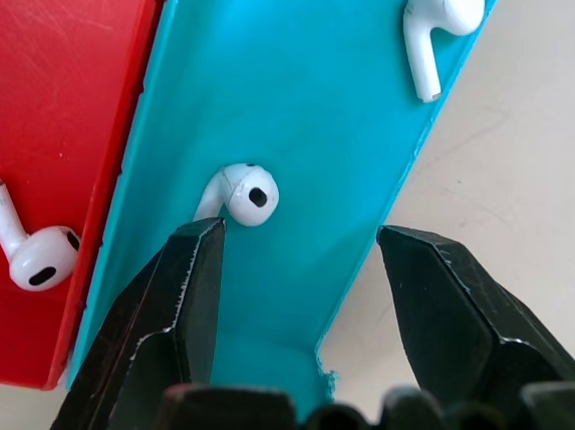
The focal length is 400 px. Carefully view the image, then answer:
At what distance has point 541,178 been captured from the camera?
4.91 inches

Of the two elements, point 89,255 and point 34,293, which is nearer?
point 89,255

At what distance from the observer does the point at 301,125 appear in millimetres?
103

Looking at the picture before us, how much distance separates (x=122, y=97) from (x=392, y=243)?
7.1 cm

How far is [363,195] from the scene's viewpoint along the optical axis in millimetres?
114

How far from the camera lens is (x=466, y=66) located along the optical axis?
0.105 m

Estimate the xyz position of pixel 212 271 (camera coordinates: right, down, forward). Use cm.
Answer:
(-1.7, 1.3, 9.2)

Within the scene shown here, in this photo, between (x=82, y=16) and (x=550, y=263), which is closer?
(x=82, y=16)

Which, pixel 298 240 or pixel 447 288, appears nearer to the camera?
pixel 447 288

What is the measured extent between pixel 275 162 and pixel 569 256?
10.9 centimetres

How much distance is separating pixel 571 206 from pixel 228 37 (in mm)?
120

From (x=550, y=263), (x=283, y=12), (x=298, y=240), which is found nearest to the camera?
(x=283, y=12)

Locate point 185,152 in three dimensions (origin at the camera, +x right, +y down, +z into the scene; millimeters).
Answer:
(-26, -16, 101)

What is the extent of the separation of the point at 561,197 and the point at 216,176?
110 mm

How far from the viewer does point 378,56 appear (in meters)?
0.100

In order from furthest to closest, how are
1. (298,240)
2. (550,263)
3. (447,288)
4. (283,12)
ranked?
1. (550,263)
2. (298,240)
3. (283,12)
4. (447,288)

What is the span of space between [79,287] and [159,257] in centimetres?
1.8

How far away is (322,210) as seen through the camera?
0.113 meters

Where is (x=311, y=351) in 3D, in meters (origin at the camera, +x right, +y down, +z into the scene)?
(0.008, 0.044, 0.130)

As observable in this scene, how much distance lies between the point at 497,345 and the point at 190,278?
5.1 cm

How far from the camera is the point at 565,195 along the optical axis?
12.9 cm

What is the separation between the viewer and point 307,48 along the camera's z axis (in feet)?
0.319

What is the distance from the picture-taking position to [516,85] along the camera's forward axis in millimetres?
111
